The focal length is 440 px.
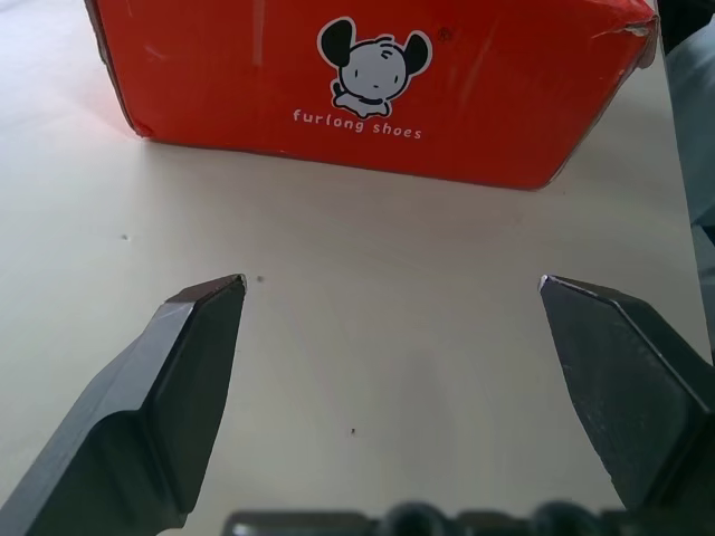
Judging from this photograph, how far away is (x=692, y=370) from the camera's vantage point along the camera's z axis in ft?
0.21

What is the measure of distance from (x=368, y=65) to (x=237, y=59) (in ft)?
0.16

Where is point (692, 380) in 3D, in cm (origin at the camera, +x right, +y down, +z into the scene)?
(4.8, 1.6, 6.2)

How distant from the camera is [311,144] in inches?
7.83

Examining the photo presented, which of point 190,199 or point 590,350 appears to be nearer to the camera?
point 590,350

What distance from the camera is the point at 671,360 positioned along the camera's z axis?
2.57 inches

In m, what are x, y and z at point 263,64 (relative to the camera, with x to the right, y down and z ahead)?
(-0.036, -0.079, 0.168)

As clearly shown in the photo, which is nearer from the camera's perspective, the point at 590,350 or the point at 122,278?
the point at 590,350

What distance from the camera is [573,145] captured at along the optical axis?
197 millimetres

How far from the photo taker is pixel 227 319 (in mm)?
88

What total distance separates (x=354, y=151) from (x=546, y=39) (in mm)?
88

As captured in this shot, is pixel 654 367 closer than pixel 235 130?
Yes

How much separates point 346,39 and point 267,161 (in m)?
0.07

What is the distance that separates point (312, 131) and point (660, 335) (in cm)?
15.8

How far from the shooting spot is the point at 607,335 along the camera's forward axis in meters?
0.08

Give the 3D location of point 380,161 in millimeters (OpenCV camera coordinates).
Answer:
(11, -51, 206)

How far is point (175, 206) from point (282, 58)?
7.4 centimetres

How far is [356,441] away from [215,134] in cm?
14.4

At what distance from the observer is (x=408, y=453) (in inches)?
5.25

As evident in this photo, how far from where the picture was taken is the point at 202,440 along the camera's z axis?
7.5cm

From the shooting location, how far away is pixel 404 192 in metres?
0.21
